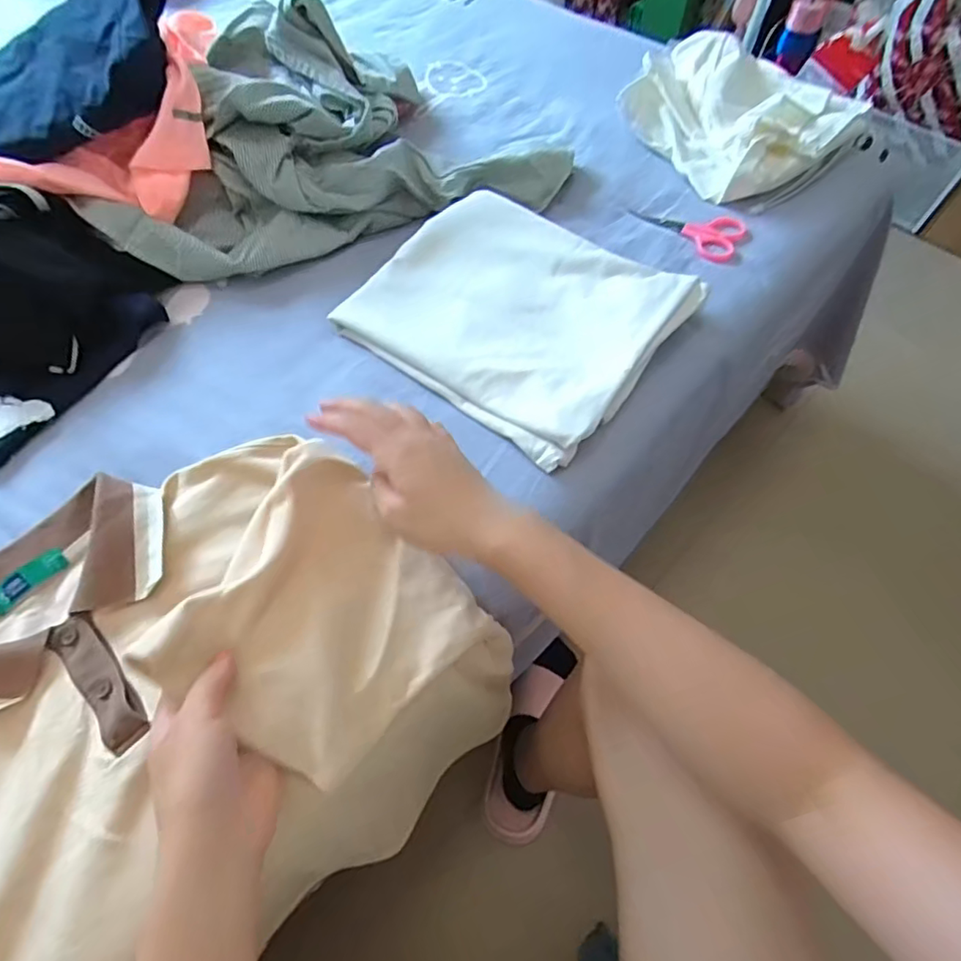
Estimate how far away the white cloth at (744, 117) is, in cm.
61.2
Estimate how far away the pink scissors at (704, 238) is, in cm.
57.2
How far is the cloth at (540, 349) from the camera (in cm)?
50.0
